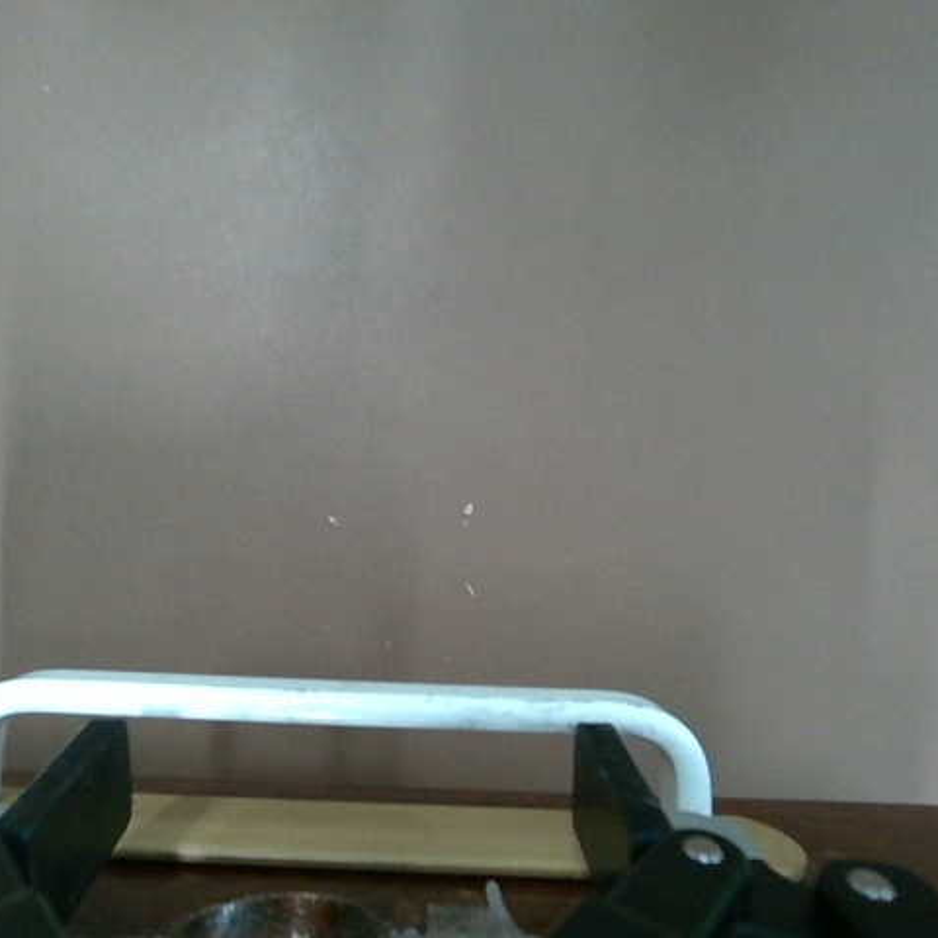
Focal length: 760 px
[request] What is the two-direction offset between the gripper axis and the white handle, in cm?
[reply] left by 4.9 cm / up by 1.5 cm
